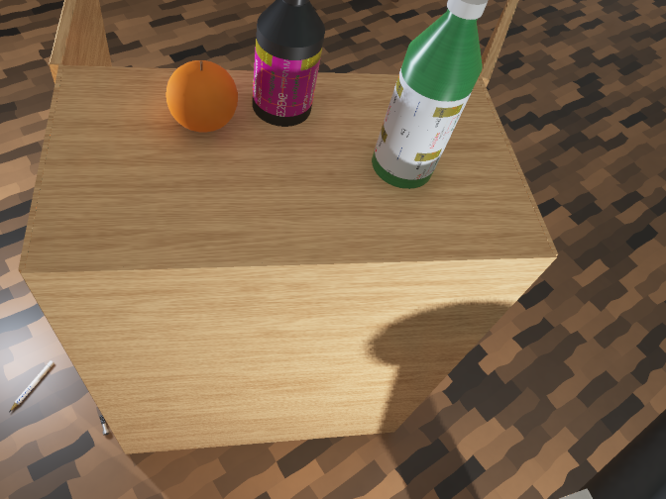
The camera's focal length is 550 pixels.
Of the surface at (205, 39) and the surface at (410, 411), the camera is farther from the surface at (205, 39).
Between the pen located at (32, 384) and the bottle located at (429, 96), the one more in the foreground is the bottle.
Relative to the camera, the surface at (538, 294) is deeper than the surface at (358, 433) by 28 centimetres.
